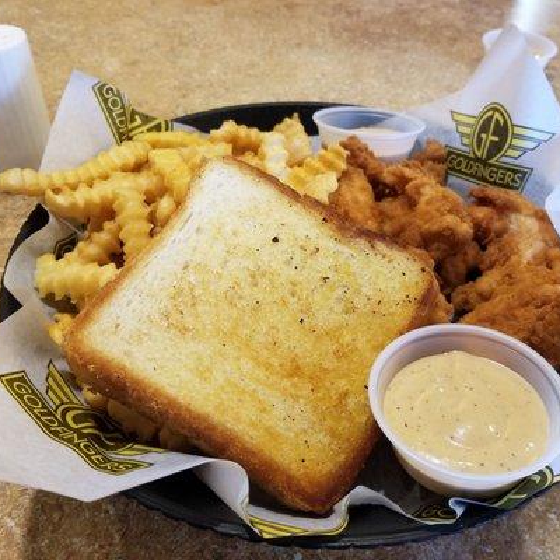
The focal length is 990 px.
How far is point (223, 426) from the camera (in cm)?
33.0
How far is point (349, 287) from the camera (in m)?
0.366
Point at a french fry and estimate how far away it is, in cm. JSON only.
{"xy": [77, 174], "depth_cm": 39.6}
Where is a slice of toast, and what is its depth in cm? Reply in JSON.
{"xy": [255, 332], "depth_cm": 34.9}
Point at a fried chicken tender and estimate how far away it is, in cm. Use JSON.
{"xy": [525, 277], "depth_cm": 37.3}
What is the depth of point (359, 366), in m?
0.348
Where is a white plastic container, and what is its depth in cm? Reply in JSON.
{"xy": [486, 350], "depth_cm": 34.7}
